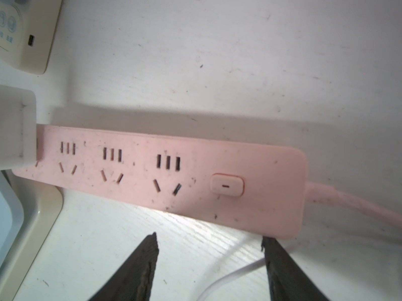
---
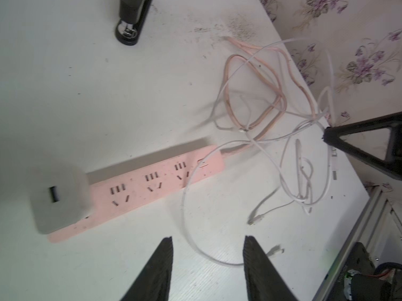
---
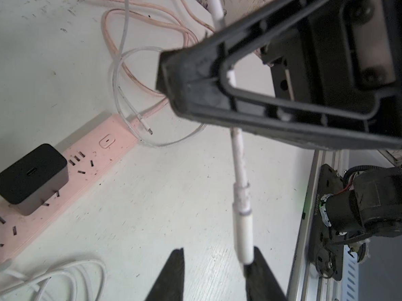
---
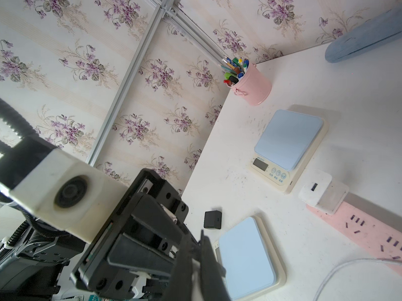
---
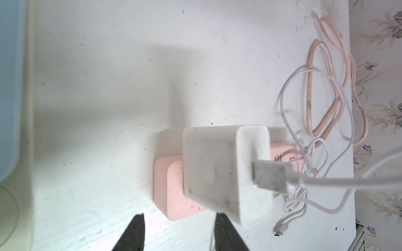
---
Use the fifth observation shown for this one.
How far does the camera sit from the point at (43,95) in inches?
Approximately 4.3 inches
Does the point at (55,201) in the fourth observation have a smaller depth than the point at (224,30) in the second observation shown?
Yes
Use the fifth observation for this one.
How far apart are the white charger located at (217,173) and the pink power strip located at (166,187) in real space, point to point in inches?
Approximately 1.9 inches
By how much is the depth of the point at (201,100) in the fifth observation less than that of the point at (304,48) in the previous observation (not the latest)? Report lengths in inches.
13.6 inches
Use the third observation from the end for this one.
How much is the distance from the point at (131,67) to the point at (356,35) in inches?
Approximately 14.0 inches
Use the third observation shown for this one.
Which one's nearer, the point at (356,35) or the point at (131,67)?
The point at (356,35)
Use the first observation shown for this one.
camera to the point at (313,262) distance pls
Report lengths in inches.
Approximately 4.1 inches
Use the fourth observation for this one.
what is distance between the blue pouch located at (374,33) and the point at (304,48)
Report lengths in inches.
Approximately 8.5 inches
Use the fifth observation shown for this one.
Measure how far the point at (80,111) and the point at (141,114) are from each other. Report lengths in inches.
Approximately 1.8 inches
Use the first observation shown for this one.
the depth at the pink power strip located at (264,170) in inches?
Approximately 3.3 inches
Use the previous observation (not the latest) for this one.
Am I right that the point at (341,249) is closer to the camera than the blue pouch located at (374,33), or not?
Yes
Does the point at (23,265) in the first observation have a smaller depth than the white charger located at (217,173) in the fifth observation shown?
No
